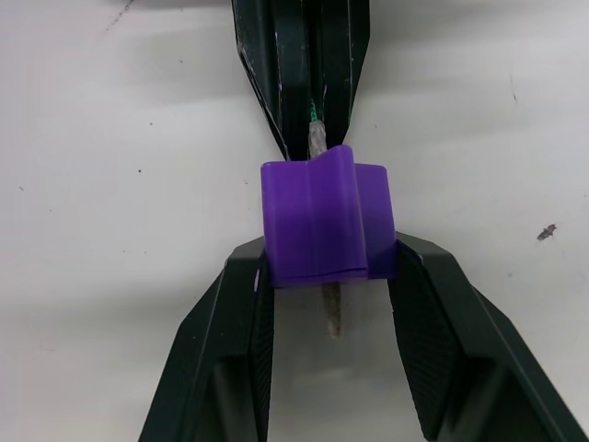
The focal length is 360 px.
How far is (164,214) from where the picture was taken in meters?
0.105

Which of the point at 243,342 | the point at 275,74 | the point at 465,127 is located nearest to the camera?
the point at 243,342

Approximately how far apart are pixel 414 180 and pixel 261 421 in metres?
0.080

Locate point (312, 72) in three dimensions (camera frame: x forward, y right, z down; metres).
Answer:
(0.096, 0.005, -0.039)

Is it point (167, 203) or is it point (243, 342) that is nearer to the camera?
point (243, 342)

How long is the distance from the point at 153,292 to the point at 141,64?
7.4 cm

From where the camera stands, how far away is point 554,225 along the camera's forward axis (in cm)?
11.2

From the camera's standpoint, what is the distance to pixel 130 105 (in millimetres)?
113

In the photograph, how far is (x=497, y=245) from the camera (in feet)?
0.356

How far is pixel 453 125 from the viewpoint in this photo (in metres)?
0.118

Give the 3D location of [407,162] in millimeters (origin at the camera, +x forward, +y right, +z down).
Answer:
(113, 36, -18)

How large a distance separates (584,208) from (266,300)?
4.28 inches

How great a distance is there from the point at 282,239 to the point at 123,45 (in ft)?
0.298

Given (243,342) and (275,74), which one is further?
(275,74)

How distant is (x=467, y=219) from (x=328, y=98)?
0.057 metres

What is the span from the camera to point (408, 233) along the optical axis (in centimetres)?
10.6

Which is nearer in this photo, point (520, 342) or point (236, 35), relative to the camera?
point (520, 342)

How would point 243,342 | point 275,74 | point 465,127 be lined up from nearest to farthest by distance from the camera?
point 243,342 < point 275,74 < point 465,127

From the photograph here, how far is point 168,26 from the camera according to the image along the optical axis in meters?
0.121

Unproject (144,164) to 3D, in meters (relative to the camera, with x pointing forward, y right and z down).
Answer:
(0.109, -0.045, -0.016)

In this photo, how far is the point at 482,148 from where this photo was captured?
11.7cm

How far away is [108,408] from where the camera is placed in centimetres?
9.2
